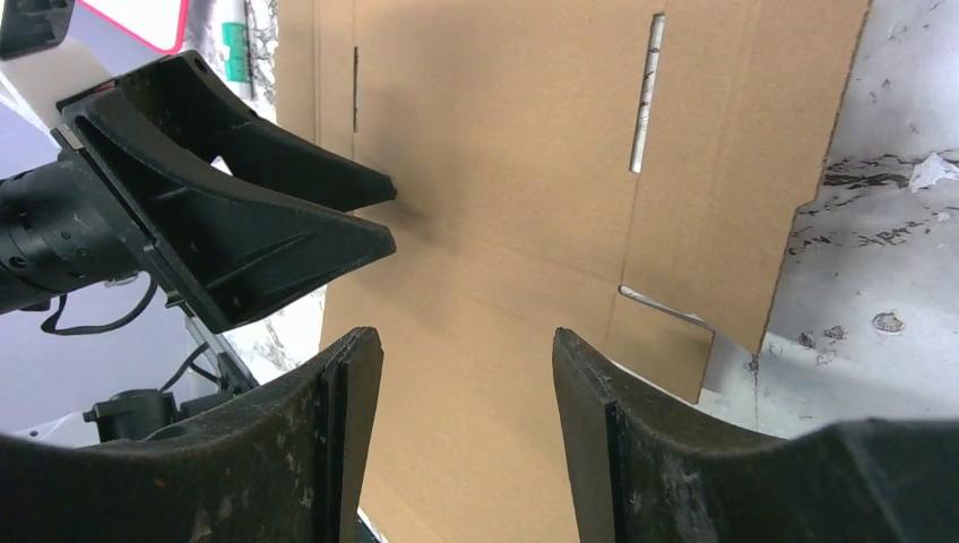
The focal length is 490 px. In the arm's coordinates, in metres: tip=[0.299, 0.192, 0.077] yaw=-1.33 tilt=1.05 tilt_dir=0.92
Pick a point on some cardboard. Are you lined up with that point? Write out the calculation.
Cardboard: pixel (498, 194)
Going straight down, the gripper lands at: (591, 307)
Offset right in the picture: about -0.050 m
Offset up in the picture: about 0.045 m
Picture right, in the arm's axes = (cos(yaw), sin(yaw)) = (cos(-1.33), sin(-1.33)) = (0.238, -0.971)
Picture up, in the arm's axes = (-sin(yaw), cos(yaw)) = (0.971, 0.238)
Move = offset right * picture right + offset up * picture up = -0.050 * (0.238, -0.971) + 0.045 * (0.971, 0.238) = (0.032, 0.059) m
New position = tip + move = (0.299, 0.192) + (0.032, 0.059) = (0.331, 0.251) m
Length of the move = sqrt(0.032^2 + 0.059^2) = 0.067 m
Lined up (within 0.02 m)? 0.067 >= 0.02, so no
